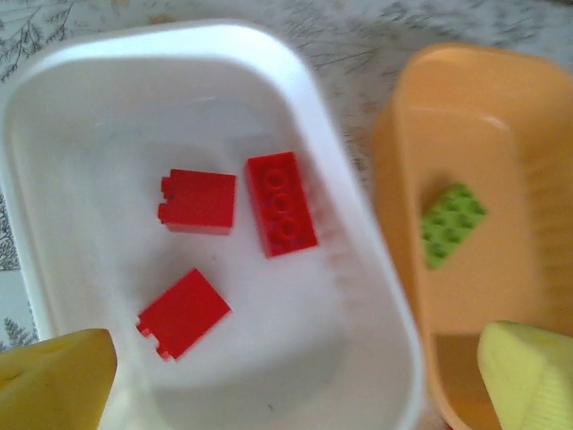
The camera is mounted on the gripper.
How much do the fingers need to go left or right to get in line with the white container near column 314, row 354, in cm? Answer in JSON. Count right as positive. Answer: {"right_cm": 1.4}
Please estimate the fingertips' distance from the red lego near column 186, row 312. Give it in cm. Answer in JSON. Answer: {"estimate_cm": 11.8}
Homework: in the wrist camera image, how far above or below the gripper axis is the white container, in cm? Answer in JSON. Positive means up. Answer: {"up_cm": -11.6}
Tool tip moves 20 centimetres along its heading. Still short of the white container afterwards? Answer in JSON. Answer: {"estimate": false}
